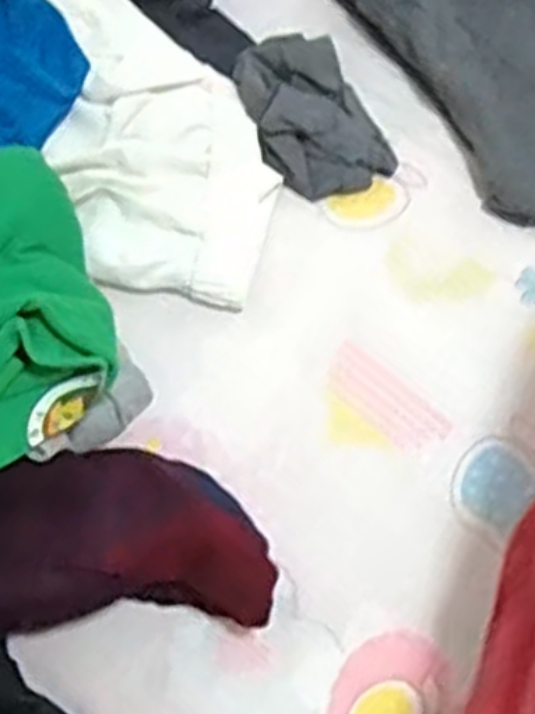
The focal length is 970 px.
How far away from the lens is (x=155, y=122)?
724 mm

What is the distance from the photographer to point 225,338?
0.711 meters

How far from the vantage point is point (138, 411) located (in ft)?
2.210

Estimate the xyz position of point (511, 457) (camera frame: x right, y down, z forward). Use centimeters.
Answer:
(16.9, 6.7, 68.8)

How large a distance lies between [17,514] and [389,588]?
0.237m

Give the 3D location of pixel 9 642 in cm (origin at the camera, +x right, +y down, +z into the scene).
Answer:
(-15.2, 16.4, 62.4)

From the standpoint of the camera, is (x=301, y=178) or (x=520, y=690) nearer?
(x=520, y=690)

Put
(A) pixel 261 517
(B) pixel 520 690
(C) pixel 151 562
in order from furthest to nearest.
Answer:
(A) pixel 261 517, (C) pixel 151 562, (B) pixel 520 690

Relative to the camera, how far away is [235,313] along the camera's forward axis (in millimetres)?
718

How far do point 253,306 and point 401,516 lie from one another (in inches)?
7.09

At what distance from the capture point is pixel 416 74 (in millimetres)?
813

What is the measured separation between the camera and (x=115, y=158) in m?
0.734

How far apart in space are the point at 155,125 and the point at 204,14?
17.2 centimetres

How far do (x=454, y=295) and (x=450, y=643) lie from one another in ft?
0.800

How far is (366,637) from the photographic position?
642mm

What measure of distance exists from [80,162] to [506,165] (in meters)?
0.337

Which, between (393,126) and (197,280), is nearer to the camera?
(197,280)

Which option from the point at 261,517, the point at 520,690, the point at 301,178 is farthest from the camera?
the point at 301,178

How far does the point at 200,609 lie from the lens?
0.644m

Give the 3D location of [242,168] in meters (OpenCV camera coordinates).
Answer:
(-0.020, -0.149, 0.755)

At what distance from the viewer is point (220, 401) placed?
2.282ft

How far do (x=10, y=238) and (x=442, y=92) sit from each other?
1.245 ft
